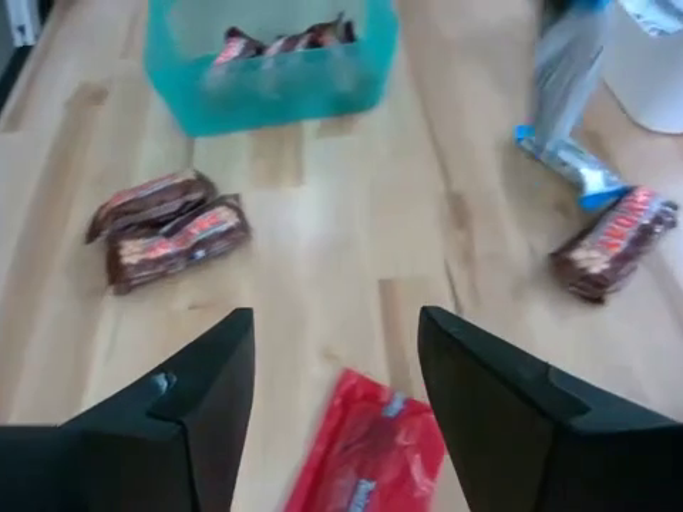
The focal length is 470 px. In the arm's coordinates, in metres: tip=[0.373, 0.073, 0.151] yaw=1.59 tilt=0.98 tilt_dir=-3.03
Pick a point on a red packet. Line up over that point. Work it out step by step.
Red packet: at (372, 455)
Going straight down, the gripper lands at: (367, 462)
Error right in the picture ≈ 0.003 m
Error up in the picture ≈ 0.003 m
Picture right, in the arm's axes = (cos(yaw), sin(yaw)) = (cos(1.59), sin(1.59)) = (-0.019, 1.000)
Picture up, in the arm's axes = (-sin(yaw), cos(yaw)) = (-1.000, -0.019)
Move = error right × picture right + error up × picture up = 0.003 × (-0.019, 1.000) + 0.003 × (-1.000, -0.019) = (-0.003, 0.003) m
New position = tip + move = (0.373, 0.073) + (-0.003, 0.003) = (0.370, 0.076) m
Length of the move = √((-0.003)² + 0.003²) = 0.004 m
Already lined up (within 0.02 m)? 0.004 < 0.02, so yes
